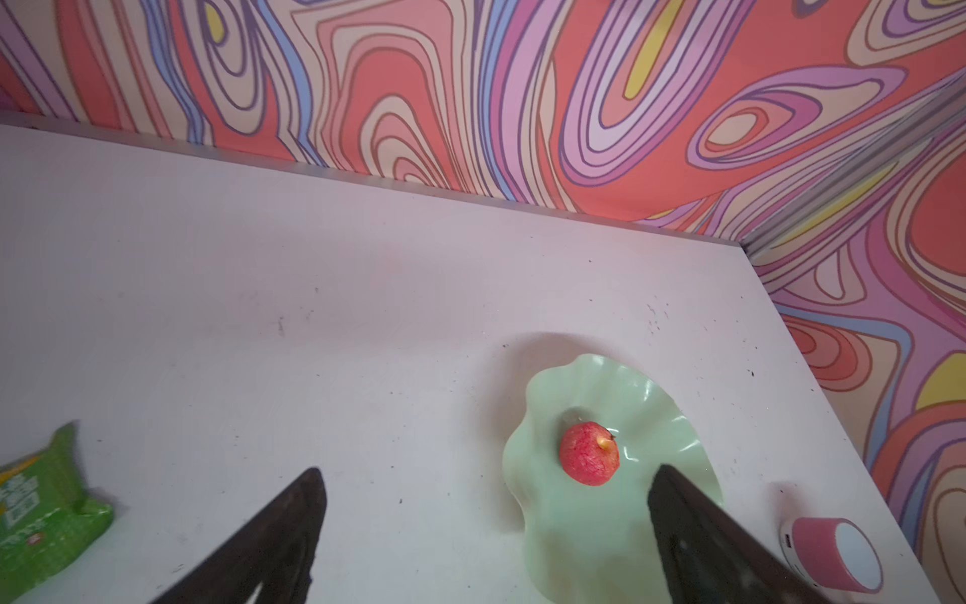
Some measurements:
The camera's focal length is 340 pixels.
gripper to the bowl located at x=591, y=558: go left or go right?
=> right
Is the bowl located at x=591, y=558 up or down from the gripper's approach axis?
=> down
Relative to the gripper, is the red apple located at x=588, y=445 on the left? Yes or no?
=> no
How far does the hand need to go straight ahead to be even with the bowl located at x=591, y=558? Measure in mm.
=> approximately 122 mm
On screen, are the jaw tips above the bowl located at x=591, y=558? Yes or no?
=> yes
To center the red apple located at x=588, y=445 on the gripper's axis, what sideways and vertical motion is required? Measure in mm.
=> right 104 mm; down 182 mm
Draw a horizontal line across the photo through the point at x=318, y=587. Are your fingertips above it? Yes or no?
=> yes
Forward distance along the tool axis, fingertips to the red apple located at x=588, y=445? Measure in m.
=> approximately 0.172 m
